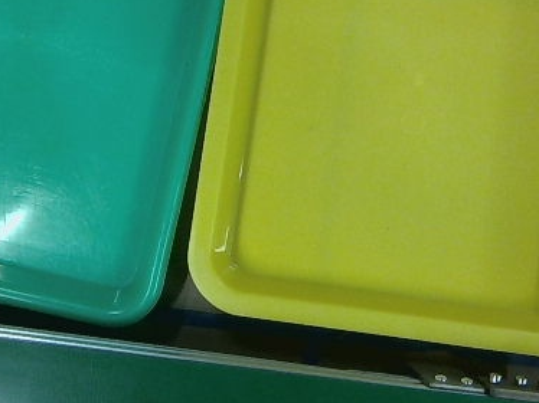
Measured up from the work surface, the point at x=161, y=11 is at 0.0 centimeters.
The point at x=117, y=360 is 6.7 centimeters above the work surface.
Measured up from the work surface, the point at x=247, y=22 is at 2.4 centimeters.
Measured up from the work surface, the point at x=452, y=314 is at 1.8 centimeters.
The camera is 44.0 centimeters above the work surface.
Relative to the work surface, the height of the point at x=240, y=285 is 2.1 centimeters.
